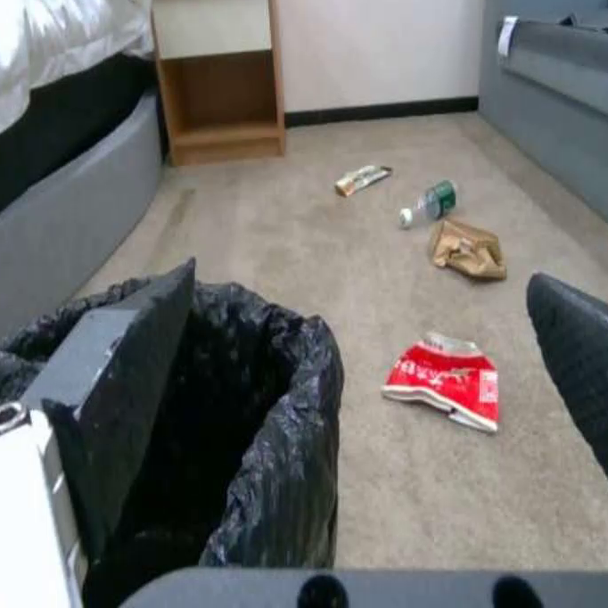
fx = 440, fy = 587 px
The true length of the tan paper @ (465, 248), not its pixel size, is 15.6 cm.
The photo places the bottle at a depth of 108.1 cm.
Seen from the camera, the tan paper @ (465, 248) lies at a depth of 90.3 cm.
